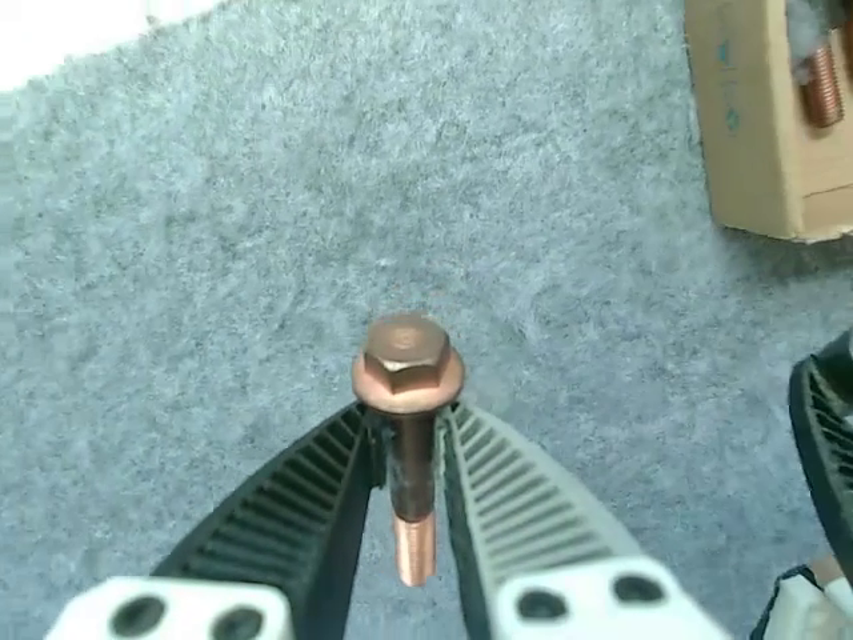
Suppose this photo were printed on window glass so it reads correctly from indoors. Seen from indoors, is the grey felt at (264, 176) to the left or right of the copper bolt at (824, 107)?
left
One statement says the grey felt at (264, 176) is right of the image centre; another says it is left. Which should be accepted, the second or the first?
the second
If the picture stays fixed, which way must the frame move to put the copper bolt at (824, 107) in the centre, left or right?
right
